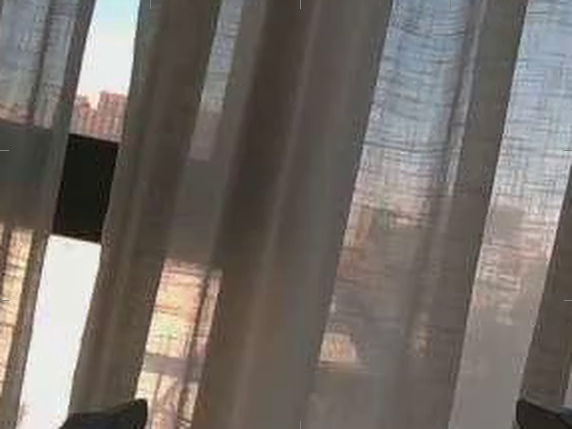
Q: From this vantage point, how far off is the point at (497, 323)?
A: The camera is 5.14 m from the point at (497, 323).
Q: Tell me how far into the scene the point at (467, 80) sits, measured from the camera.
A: 5.42 m, roughly.
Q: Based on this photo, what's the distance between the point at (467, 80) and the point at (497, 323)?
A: About 1.68 m.
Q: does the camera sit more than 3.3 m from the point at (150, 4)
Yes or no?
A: yes
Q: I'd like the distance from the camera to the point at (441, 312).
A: Maybe 5.13 m.
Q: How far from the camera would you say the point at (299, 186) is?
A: It's about 5.34 m away.
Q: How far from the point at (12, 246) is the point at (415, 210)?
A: Close to 2.80 m.
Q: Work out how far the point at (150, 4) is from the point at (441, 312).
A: That's roughly 2.93 m.
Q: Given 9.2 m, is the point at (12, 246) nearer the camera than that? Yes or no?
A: yes
